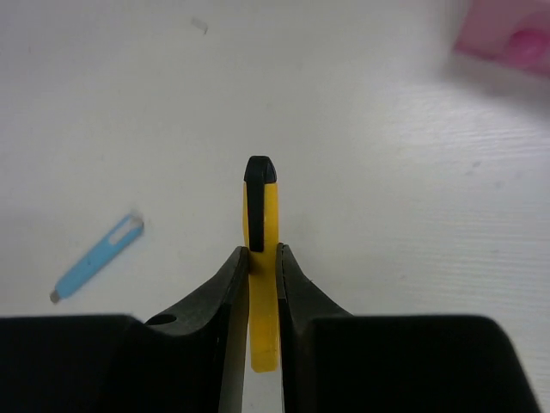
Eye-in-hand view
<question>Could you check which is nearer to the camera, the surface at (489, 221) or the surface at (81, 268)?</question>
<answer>The surface at (489, 221)</answer>
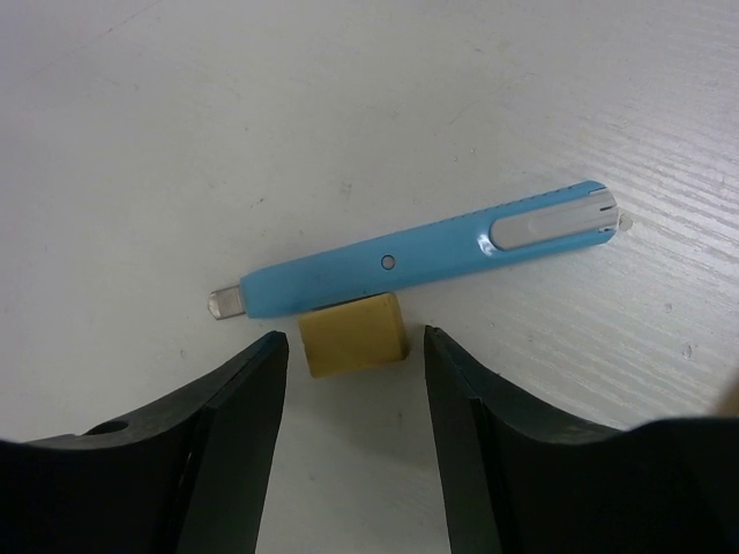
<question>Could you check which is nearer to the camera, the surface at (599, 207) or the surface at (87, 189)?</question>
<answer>The surface at (599, 207)</answer>
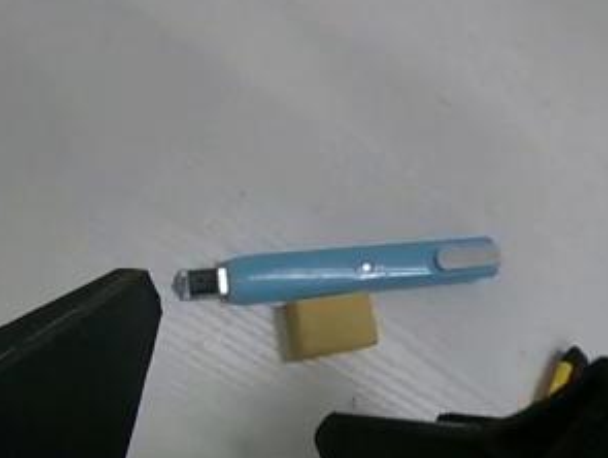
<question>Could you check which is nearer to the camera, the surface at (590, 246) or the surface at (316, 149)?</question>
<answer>The surface at (316, 149)</answer>
